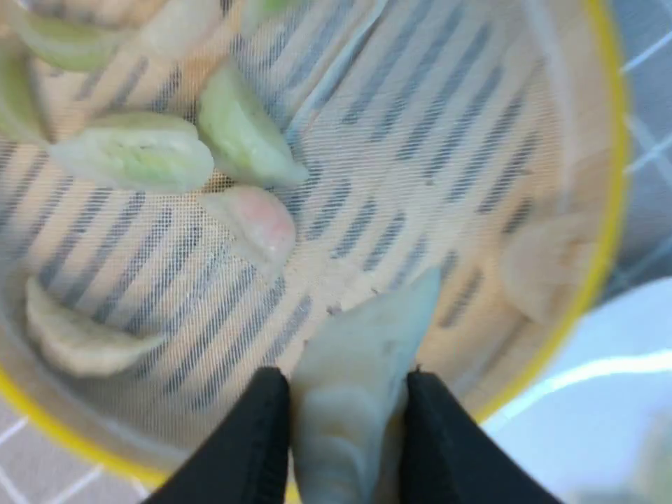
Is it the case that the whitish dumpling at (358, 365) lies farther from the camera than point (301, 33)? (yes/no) no
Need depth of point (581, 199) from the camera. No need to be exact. about 25 centimetres
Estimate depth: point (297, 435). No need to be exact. about 10 centimetres
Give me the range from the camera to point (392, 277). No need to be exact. about 26 centimetres
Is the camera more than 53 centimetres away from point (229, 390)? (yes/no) no
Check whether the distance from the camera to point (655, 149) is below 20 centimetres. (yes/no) no
